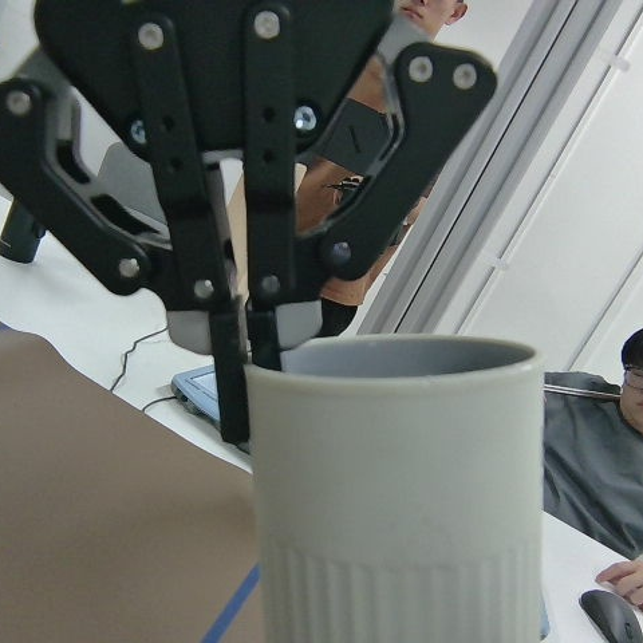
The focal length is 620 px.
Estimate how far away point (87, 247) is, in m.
0.152
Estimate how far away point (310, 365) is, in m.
0.179
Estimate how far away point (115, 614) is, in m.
0.422
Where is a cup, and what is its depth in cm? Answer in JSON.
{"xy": [395, 442], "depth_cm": 12.8}
